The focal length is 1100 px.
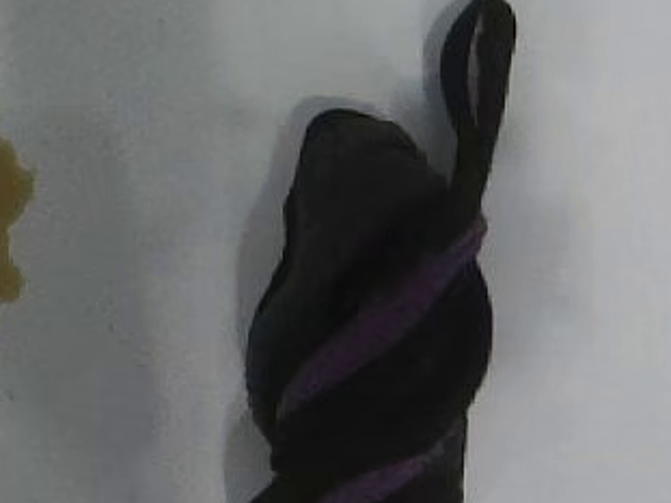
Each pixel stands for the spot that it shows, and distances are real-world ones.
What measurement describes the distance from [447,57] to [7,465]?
15.4 cm

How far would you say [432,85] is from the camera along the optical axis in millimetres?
249

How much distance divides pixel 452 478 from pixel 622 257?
2.34 inches

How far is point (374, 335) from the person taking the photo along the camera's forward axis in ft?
0.721

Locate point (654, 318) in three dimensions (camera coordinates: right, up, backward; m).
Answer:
(0.068, -0.014, -0.240)

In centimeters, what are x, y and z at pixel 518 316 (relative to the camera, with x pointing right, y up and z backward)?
(4.0, -1.4, -24.8)

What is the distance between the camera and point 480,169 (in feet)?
0.771

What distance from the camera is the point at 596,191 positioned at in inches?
9.48

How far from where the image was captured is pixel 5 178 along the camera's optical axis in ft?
0.926

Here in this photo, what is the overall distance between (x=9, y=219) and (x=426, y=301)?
0.398ft

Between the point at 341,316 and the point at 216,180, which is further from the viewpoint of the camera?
the point at 216,180

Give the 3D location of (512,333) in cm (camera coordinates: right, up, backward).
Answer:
(3.9, -1.8, -24.8)

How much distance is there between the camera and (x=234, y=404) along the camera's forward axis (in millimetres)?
270

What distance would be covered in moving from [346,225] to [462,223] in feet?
0.076

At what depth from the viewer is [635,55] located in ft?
0.775

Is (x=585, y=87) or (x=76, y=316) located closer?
(x=585, y=87)

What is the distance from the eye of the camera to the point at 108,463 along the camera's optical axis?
281 millimetres

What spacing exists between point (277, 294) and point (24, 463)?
96mm

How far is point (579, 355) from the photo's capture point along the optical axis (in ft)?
0.803

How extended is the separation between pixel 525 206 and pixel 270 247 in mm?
61
